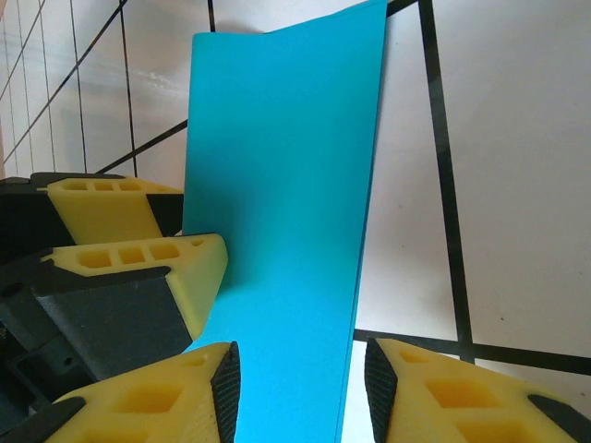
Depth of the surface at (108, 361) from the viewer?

12.1 centimetres or so.

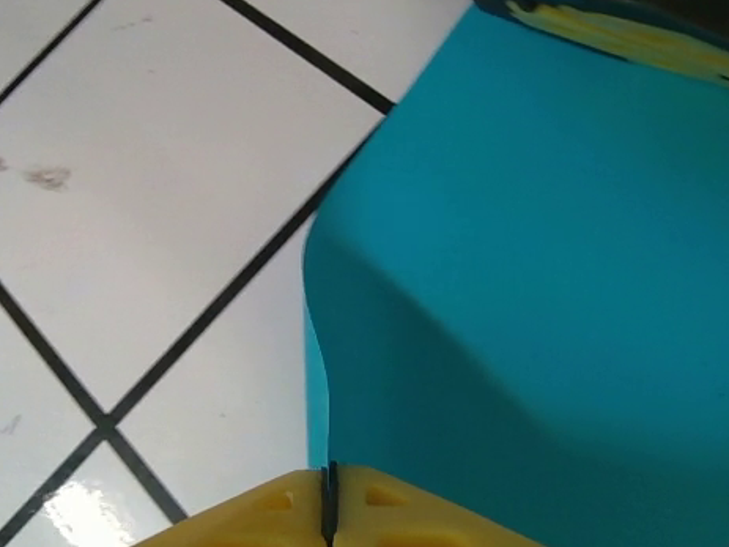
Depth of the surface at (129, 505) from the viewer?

13.3 centimetres or so.

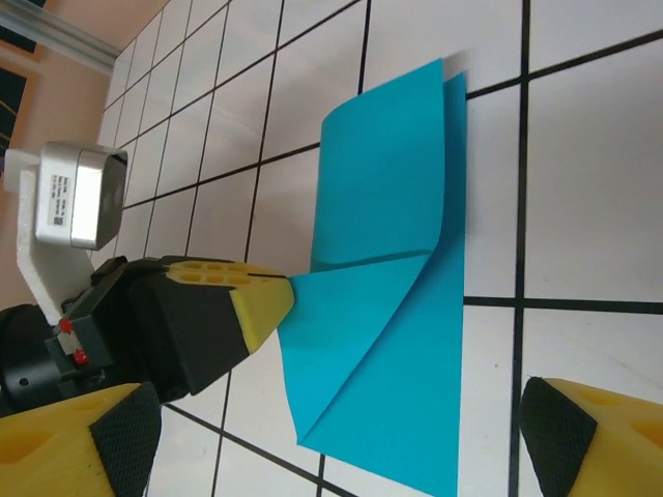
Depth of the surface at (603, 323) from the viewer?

14.3 centimetres or so.

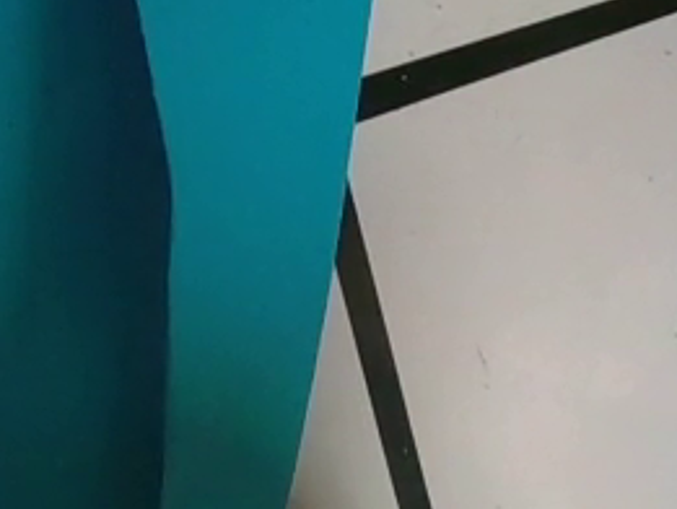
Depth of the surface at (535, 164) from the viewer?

11.3 centimetres or so.

